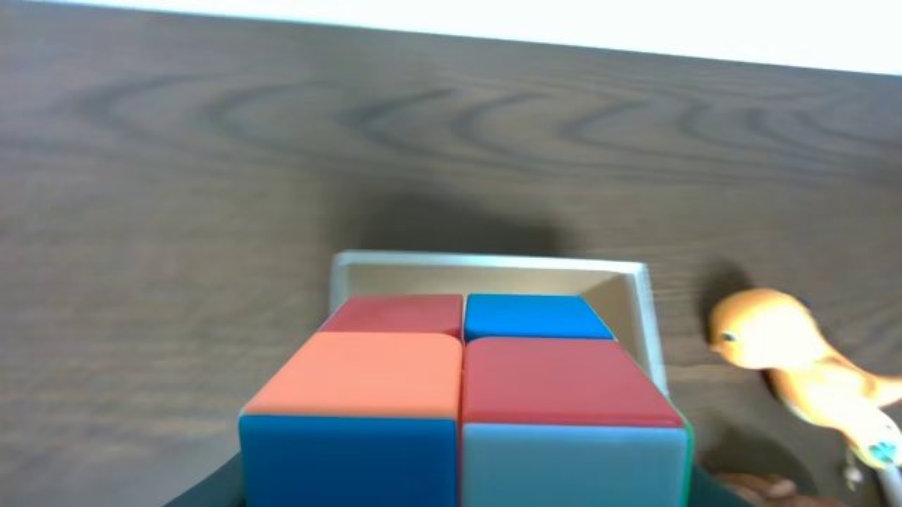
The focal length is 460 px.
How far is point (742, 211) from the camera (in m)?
0.455
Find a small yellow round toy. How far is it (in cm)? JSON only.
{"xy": [765, 331], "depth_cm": 34.4}
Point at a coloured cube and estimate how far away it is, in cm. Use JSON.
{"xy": [348, 420], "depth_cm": 5.5}
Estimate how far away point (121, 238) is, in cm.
32.2
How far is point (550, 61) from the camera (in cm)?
46.6
